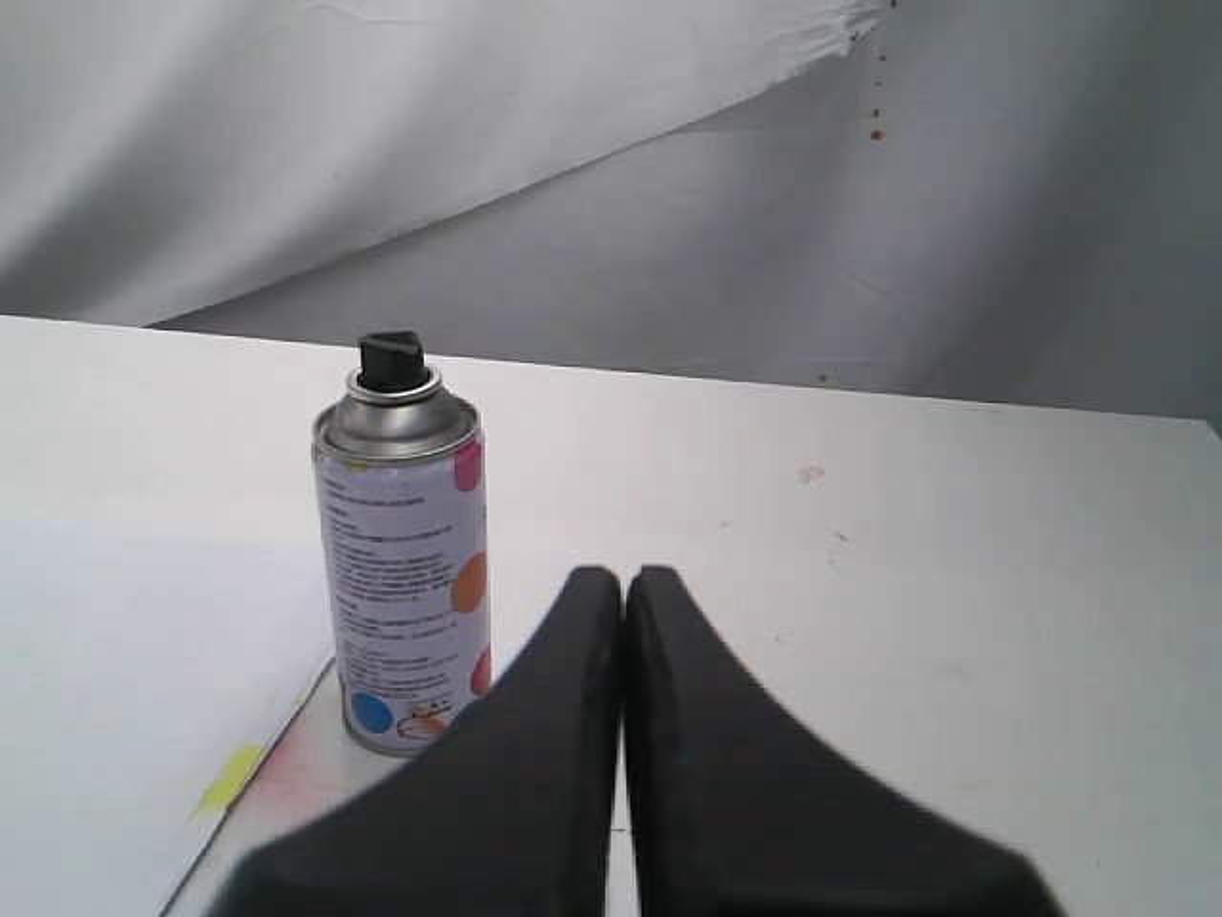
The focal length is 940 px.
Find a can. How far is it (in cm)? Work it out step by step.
Position in the image: (401, 556)
Edges: (323, 547), (485, 540)
Apparent size = √((485 − 323)² + (547 − 540)²) = 162 px
Real size ≈ 5.9 cm
Distance = focal length × real size / apparent size = 940 × 5.9 / 162 = 34.2 cm
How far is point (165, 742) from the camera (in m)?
0.372
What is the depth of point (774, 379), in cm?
99.2
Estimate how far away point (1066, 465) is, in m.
0.600
